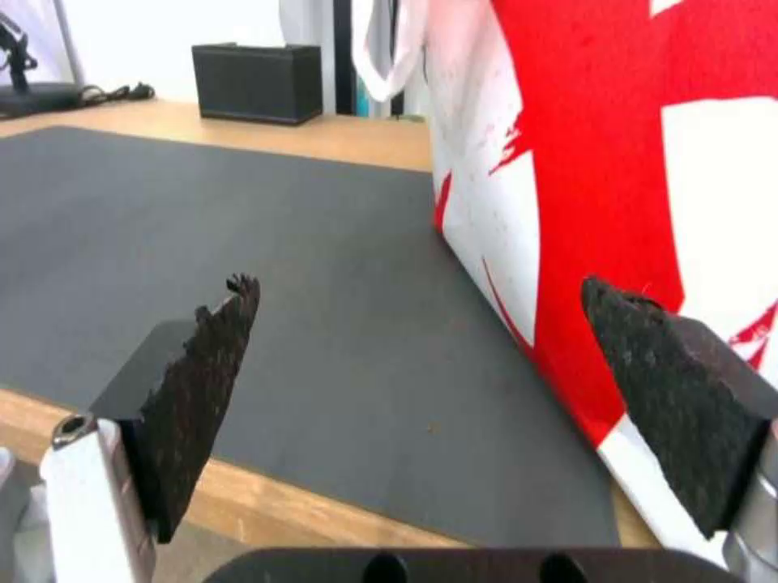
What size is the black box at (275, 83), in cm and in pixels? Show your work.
True size ≈ 22.9 cm
Edges: (196, 82), (321, 85)
Size in pixels = √((321 − 196)² + (85 − 82)²) = 125 px
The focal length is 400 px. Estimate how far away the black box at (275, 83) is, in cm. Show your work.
Depth = focal length × true size / size in pixels = 400 × 22.9 / 125 = 73.3 cm
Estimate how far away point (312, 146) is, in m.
0.619
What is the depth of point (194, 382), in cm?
9.2
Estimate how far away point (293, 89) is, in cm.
69.3
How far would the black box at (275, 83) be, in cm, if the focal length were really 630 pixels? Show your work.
Depth = focal length × true size / size in pixels = 630 × 22.9 / 125 = 115.4 cm
